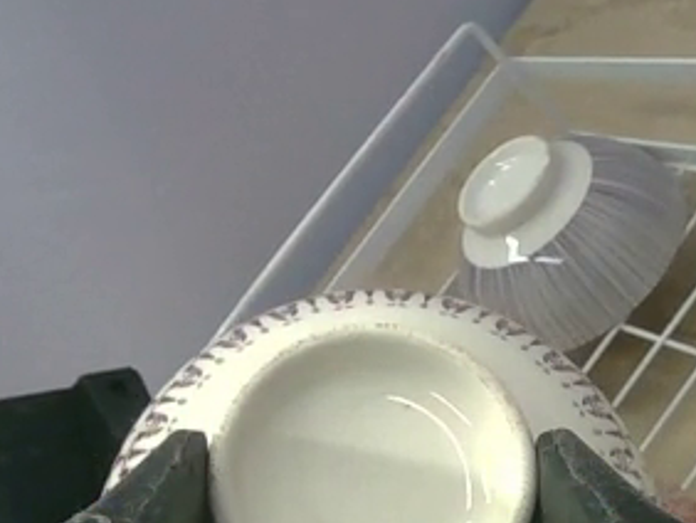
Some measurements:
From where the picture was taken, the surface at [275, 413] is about 14.6 centimeters away.
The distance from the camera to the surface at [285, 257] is 72.2 centimeters.
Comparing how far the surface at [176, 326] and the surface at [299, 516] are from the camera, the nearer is the surface at [299, 516].
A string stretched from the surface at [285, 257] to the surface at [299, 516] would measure 58.7 centimeters.
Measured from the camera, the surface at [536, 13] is 73.8 centimeters away.
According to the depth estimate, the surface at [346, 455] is 14.4 centimeters from the camera.
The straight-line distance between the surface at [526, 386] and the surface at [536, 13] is 62.3 centimeters.
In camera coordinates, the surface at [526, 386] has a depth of 16.1 centimeters.
